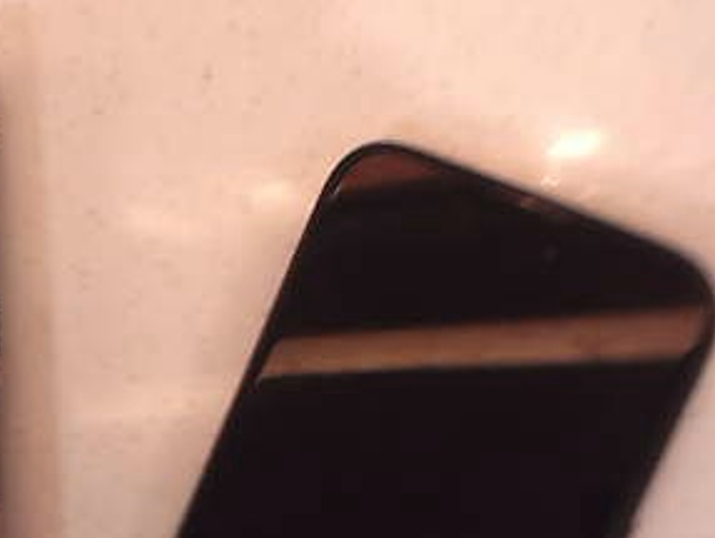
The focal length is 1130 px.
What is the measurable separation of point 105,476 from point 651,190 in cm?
13.4

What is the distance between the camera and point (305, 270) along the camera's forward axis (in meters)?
0.232

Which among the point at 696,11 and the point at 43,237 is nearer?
the point at 696,11

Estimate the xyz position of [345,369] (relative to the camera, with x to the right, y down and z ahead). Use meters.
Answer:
(-0.003, 0.020, 0.227)

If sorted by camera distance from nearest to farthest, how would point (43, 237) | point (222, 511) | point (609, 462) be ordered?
point (609, 462), point (222, 511), point (43, 237)

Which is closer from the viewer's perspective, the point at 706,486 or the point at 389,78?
the point at 706,486

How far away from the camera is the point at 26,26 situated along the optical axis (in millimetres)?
274

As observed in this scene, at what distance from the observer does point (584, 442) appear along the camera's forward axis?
0.211m

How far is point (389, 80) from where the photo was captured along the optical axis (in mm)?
242

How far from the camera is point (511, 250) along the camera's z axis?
218mm

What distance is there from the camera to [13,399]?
0.862ft

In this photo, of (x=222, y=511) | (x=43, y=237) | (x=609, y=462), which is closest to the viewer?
(x=609, y=462)

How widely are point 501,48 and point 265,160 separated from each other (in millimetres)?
56

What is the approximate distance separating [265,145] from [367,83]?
26 millimetres

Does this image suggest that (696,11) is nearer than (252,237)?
Yes

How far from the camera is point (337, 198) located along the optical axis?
231 mm

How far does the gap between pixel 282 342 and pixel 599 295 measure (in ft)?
0.211

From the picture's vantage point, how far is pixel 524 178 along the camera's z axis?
0.230m

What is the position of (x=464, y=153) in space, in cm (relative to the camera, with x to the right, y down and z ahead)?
(2.2, -2.4, 23.5)

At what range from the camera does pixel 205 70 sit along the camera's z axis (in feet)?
0.842

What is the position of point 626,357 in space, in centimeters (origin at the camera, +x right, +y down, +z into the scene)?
(4.9, 1.6, 21.0)

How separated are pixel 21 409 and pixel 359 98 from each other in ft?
0.352
